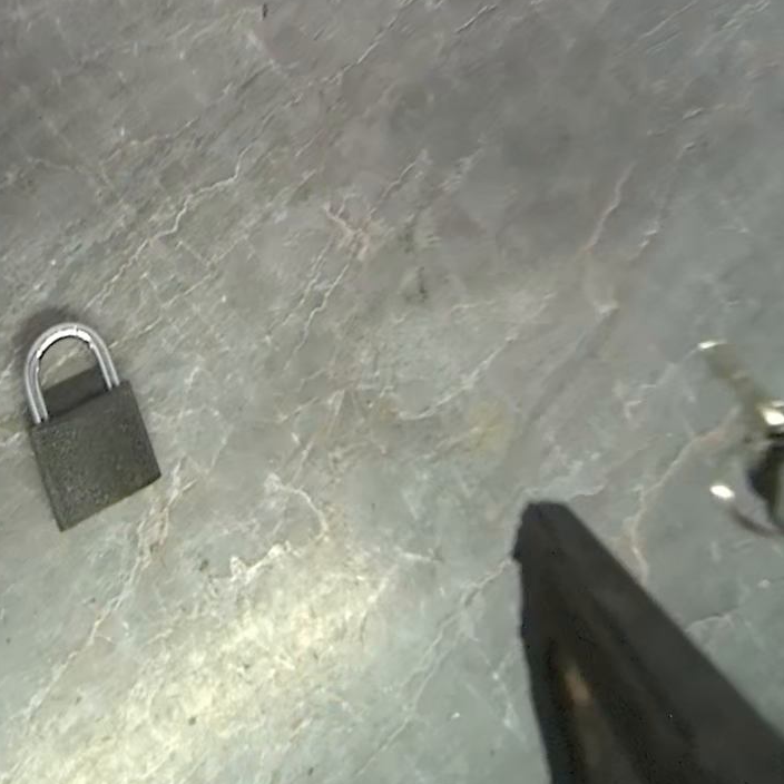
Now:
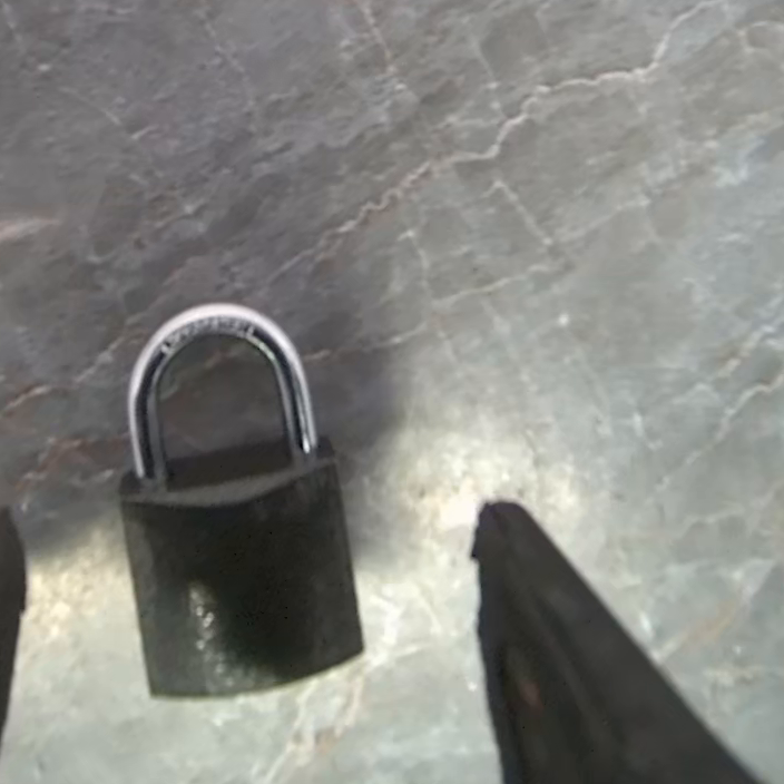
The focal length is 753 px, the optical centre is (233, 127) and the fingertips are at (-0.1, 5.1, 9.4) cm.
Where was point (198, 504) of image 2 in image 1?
[68, 428]
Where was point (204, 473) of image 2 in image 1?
[69, 410]
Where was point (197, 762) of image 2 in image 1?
[91, 584]
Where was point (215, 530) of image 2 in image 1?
[79, 430]
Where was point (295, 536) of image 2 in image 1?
[117, 430]
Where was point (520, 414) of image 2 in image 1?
[215, 349]
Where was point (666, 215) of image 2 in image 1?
[257, 240]
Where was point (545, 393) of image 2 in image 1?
[223, 336]
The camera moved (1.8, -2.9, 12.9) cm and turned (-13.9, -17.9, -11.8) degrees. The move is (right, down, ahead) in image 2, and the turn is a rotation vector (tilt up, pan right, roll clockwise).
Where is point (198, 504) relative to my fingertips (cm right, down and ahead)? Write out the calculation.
Match in image 1: (68, 428)
Lens distortion: small
With the camera's turn undone = (68, 428) rotated by (13.9, 17.9, 11.8) degrees = (273, 213)
Disparity in y = 213 - 504 = -291 px
Pixels from centre = 213 - 127 = 86 px
Depth = (focal length × move down - pixels from centre × move ahead) / disparity = (753 × (-2.9) - 86 × 12.9) / (-291) = (-2183.7 - 1109.4) / (-291) = -3293.1 / (-291) = 11.3 cm
Right of the camera ≈ -0.5 cm
Down from the camera ≈ 5.3 cm
Offset = (right, down, depth) - fingertips = (-0.5, 5.3, 11.3) - (-0.1, 5.1, 9.4) = (-0.4, 0.2, 1.9) cm
Between the fingers? no
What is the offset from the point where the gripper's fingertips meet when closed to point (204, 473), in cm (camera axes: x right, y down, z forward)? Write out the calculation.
Match in image 1: (69, 410)
Lens distortion: small
With the camera's turn undone = (69, 410) rotated by (13.9, 17.9, 11.8) degrees = (277, 198)
Disparity in y = 198 - 473 = -275 px
Pixels from centre = 198 - 127 = 71 px
Depth = (focal length × move down - pixels from centre × move ahead) / disparity = (753 × (-2.9) - 71 × 12.9) / (-275) = (-2183.7 - 915.9) / (-275) = -3099.6 / (-275) = 11.3 cm
Right of the camera ≈ -0.4 cm
Down from the camera ≈ 4.9 cm
Offset = (right, down, depth) - fingertips = (-0.4, 4.9, 11.3) - (-0.1, 5.1, 9.4) = (-0.3, -0.2, 1.9) cm
Between the fingers? no
